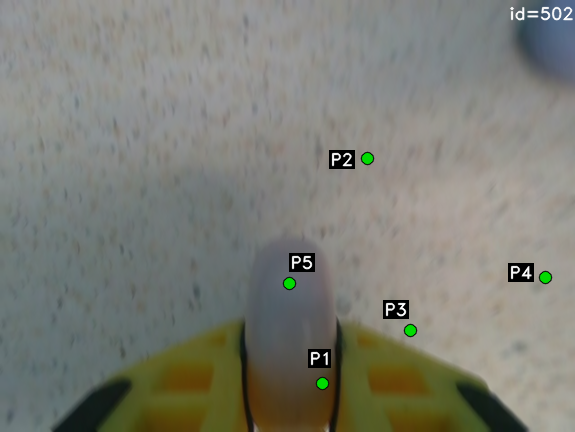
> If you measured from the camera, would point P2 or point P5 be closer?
point P5
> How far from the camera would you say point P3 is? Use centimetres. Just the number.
14.4
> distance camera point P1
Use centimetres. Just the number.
7.0
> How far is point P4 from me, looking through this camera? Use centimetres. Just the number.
14.5
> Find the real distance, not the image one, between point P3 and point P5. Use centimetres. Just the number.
9.3
